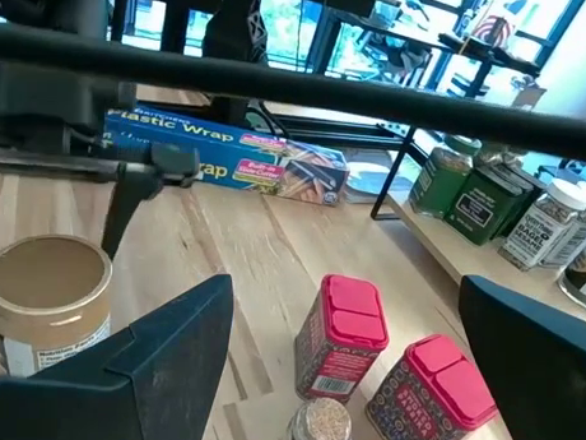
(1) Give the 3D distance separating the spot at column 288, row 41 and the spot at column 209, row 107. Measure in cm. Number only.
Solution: 283.4
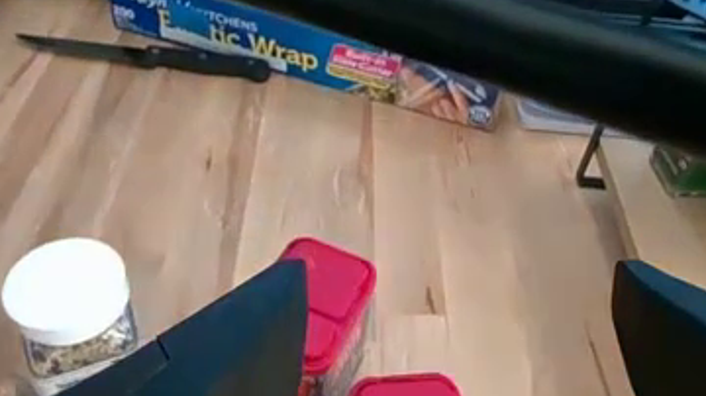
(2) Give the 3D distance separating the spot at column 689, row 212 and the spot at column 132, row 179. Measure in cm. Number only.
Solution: 37.7
